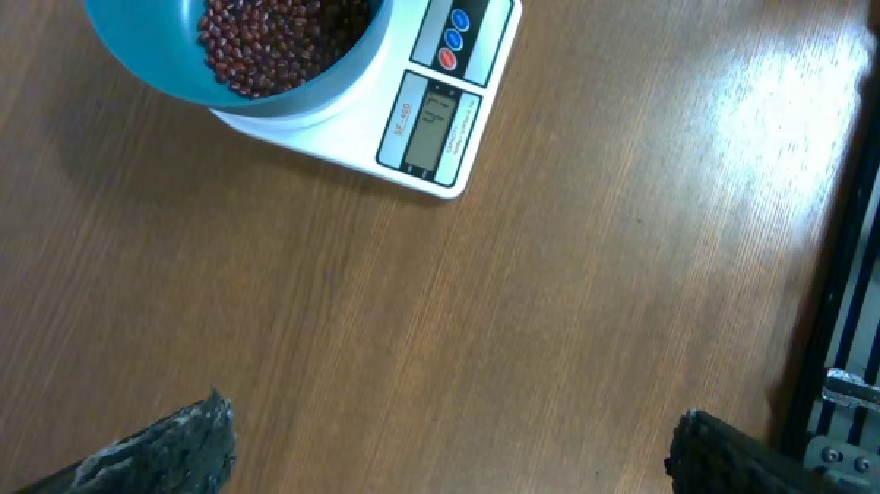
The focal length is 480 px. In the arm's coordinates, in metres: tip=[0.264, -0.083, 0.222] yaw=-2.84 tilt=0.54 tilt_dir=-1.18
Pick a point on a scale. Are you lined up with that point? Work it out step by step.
Scale: at (395, 126)
Spot straight below the gripper: (475, 339)
Gap right in the image ≈ -0.055 m
Gap up in the image ≈ 0.144 m
Image right, in the arm's axes = (cos(yaw), sin(yaw)) = (cos(-2.84), sin(-2.84)) = (-0.955, -0.297)
Image up, in the arm's axes = (-sin(yaw), cos(yaw)) = (0.297, -0.955)
Move = gap right × image right + gap up × image up = -0.055 × (-0.955, -0.297) + 0.144 × (0.297, -0.955) = (0.095, -0.121) m
Target = tip + move = (0.264, -0.083) + (0.095, -0.121) = (0.359, -0.204) m
Length of the move = √(0.095² + (-0.121)²) = 0.154 m
Lined up (within 0.02 m)? 0.154 ≥ 0.02, so no
